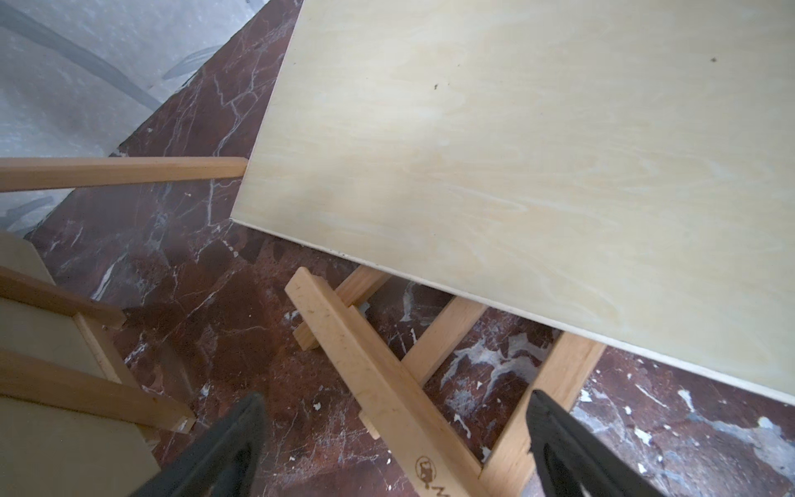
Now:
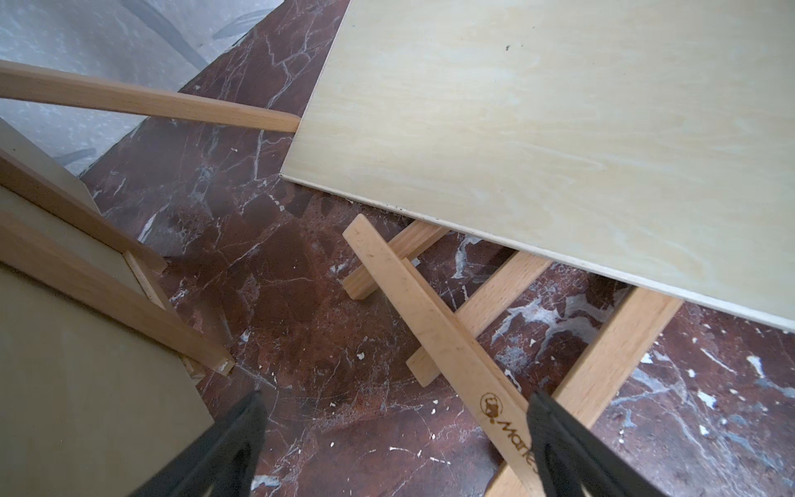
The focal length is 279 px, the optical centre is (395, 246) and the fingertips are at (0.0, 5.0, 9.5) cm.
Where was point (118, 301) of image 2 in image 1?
[46, 385]
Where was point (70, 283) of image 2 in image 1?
out of view
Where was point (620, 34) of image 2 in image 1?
[537, 73]
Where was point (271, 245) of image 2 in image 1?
[227, 293]
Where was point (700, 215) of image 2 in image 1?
[610, 262]
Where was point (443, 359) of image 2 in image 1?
[381, 421]
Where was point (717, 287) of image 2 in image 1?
[631, 332]
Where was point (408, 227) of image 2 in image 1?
[356, 270]
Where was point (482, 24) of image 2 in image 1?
[412, 62]
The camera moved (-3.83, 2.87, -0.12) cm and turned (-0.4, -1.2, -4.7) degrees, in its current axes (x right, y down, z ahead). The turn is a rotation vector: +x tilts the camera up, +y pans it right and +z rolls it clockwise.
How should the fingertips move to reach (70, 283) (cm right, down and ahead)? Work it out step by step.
In image 1: out of view, so can't triangulate
Estimated depth ≈ 16.6 cm
Right of the camera = (x - centre x) × depth / focal length = (70 - 395) × 16.6 / 279 = -19.3 cm
Down from the camera = (y - centre y) × depth / focal length = (283 - 246) × 16.6 / 279 = 2.2 cm
Offset = (right, down, depth) - fingertips = (-19.3, 2.2, 16.6) - (0.0, 5.0, 9.5) = (-19.3, -2.8, 7.1) cm
Is that point where the fingertips would close? no
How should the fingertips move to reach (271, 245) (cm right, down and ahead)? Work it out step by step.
In image 1: (227, 293)
Lens distortion: small
Without the rotation = (227, 293) rotated by (0.4, 1.2, 4.7) degrees = (232, 277)
Disparity in x = 232 - 271 = -39 px
Pixels from centre = 232 - 395 = -163 px
Depth = (focal length × move right - pixels from centre × move ahead) / disparity = (279 × (-3.83) - (-163) × (-0.12)) / (-39) = (-1068.57 - 19.56) / (-39) = -1088.13 / (-39) = 27.9 cm
Right of the camera = (x - centre x) × depth / focal length = (271 - 395) × 27.9 / 279 = -12.4 cm
Down from the camera = (y - centre y) × depth / focal length = (245 - 246) × 27.9 / 279 = -0.1 cm
Offset = (right, down, depth) - fingertips = (-12.4, -0.1, 27.9) - (0.0, 5.0, 9.5) = (-12.4, -5.1, 18.4) cm
Is that point where the fingertips would close? no
